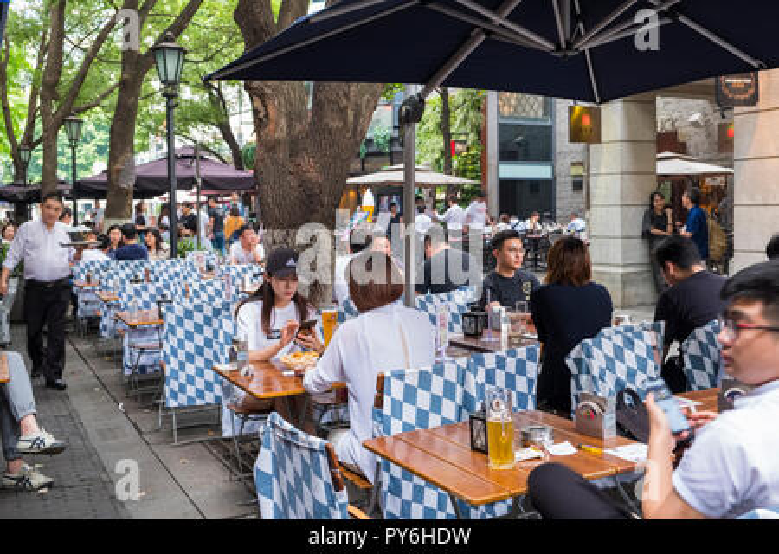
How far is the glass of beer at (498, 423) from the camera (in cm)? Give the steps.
Edges: (498, 387), (501, 468)
Real size ≈ 32.4 cm
Apparent size = sqrt((501 - 498)^2 + (468 - 387)^2) = 81 px
Focal length ≈ 770 px
Depth = focal length * real size / apparent size = 770 * 32.4 / 81 = 308.0 cm
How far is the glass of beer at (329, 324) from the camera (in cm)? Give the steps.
Edges: (324, 309), (327, 346)
Real size ≈ 26.4 cm
Apparent size = sqrt((327 - 324)^2 + (346 - 309)^2) = 37 px
Depth = focal length * real size / apparent size = 770 * 26.4 / 37 = 549.4 cm
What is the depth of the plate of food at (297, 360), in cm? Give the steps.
Edges: (280, 359), (318, 358)
Real size ≈ 25.2 cm
Apparent size = sqrt((318 - 280)^2 + (359 - 358)^2) = 38 px
Depth = focal length * real size / apparent size = 770 * 25.2 / 38 = 510.6 cm
